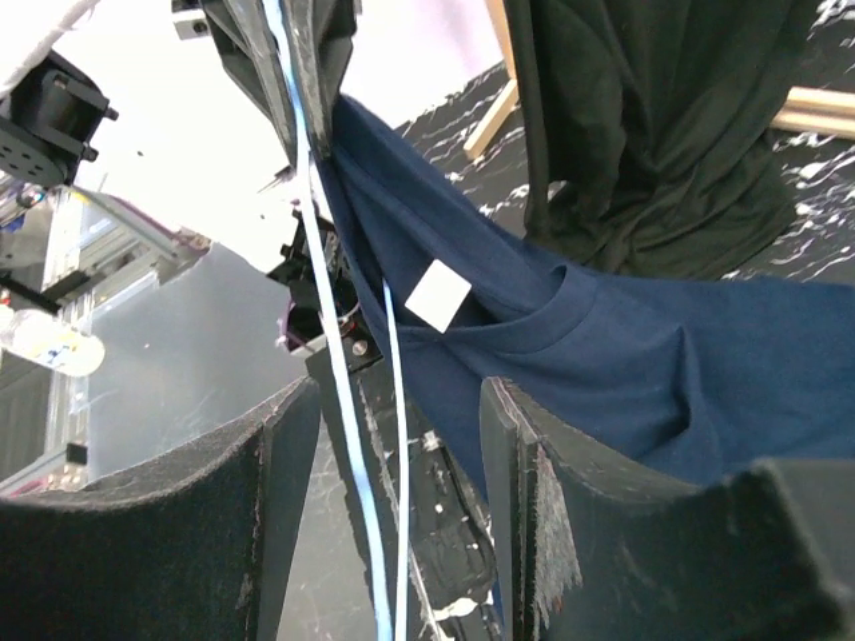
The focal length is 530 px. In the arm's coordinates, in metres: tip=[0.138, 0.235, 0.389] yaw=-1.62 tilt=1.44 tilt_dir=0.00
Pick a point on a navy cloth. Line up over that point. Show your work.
Navy cloth: at (750, 363)
Spot straight below the gripper: (586, 555)
Gap right in the image ≈ 0.162 m
Gap up in the image ≈ 0.131 m
Image right, in the arm's axes = (cos(yaw), sin(yaw)) = (cos(-1.62), sin(-1.62)) = (-0.049, -0.999)
Image up, in the arm's axes = (-sin(yaw), cos(yaw)) = (0.999, -0.049)
Move = gap right × image right + gap up × image up = 0.162 × (-0.049, -0.999) + 0.131 × (0.999, -0.049) = (0.123, -0.168) m
Target = tip + move = (0.138, 0.235) + (0.123, -0.168) = (0.261, 0.067) m
Length of the move = √(0.123² + (-0.168)²) = 0.208 m
Lined up to begin with (within 0.02 m)? 0.208 ≥ 0.02, so no
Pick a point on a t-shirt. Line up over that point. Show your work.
T-shirt: at (651, 99)
Spot straight below the gripper: (586, 555)
Gap right in the image ≈ 0.139 m
Gap up in the image ≈ 0.350 m
Image right, in the arm's axes = (cos(yaw), sin(yaw)) = (cos(-1.62), sin(-1.62)) = (-0.049, -0.999)
Image up, in the arm's axes = (-sin(yaw), cos(yaw)) = (0.999, -0.049)
Move = gap right × image right + gap up × image up = 0.139 × (-0.049, -0.999) + 0.350 × (0.999, -0.049) = (0.343, -0.156) m
Target = tip + move = (0.138, 0.235) + (0.343, -0.156) = (0.481, 0.079) m
Length of the move = √(0.343² + (-0.156)²) = 0.377 m
Lined up to begin with (within 0.02 m)? 0.377 ≥ 0.02, so no
